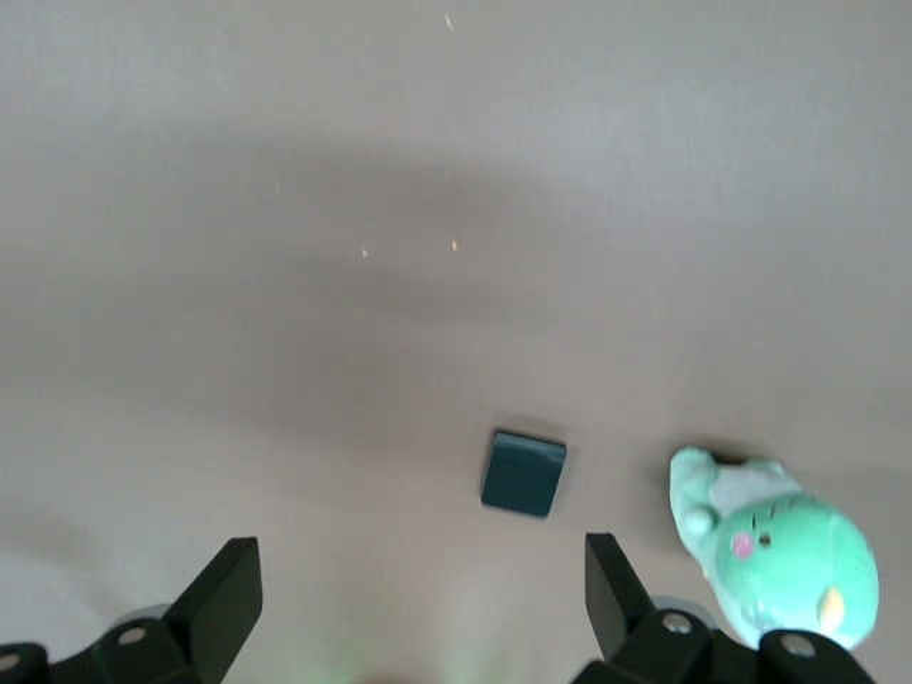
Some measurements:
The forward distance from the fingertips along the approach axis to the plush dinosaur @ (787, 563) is 19.1 centimetres.
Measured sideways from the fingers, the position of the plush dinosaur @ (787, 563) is 23.4 centimetres to the right.
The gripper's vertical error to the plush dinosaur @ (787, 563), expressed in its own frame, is 11.1 centimetres down.
